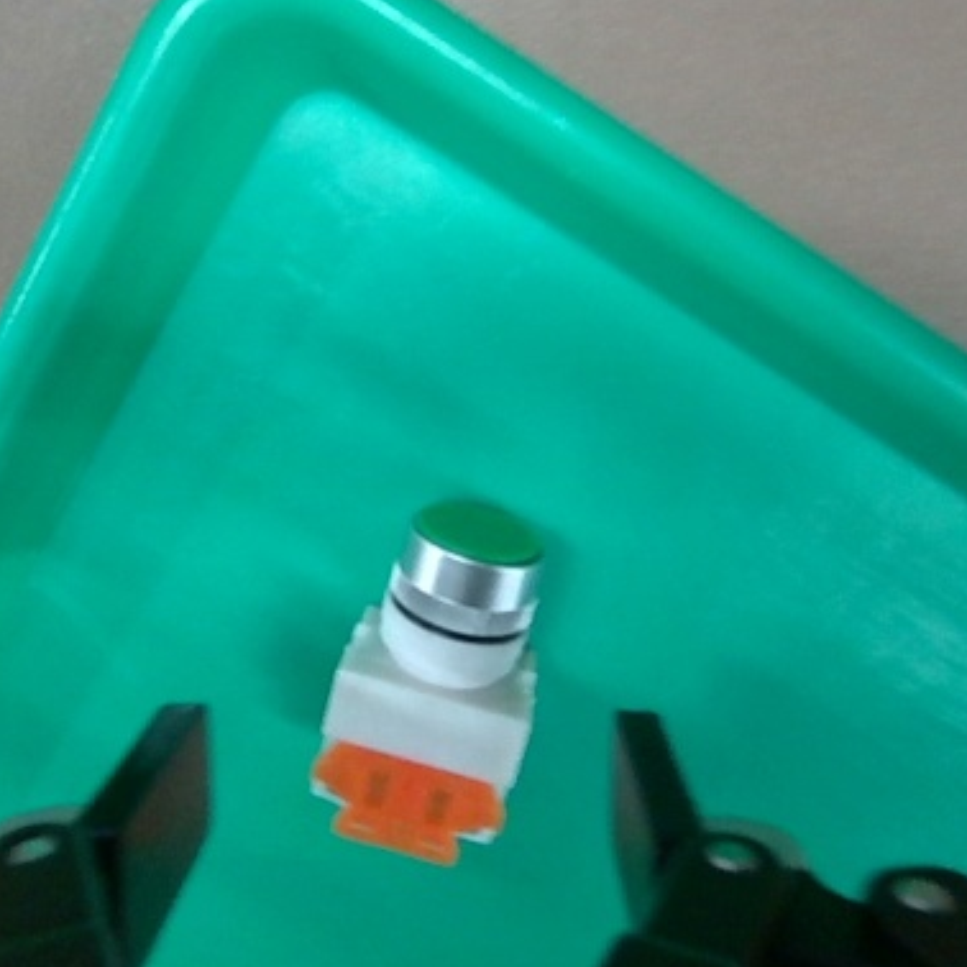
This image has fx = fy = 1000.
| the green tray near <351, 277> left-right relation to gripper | Left |
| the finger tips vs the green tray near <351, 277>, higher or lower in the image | Lower |
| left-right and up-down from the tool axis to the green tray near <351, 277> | Left: 1.3 cm, up: 8.7 cm |
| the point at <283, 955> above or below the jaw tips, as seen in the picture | Below |
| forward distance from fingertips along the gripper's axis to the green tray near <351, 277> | 3.9 cm |
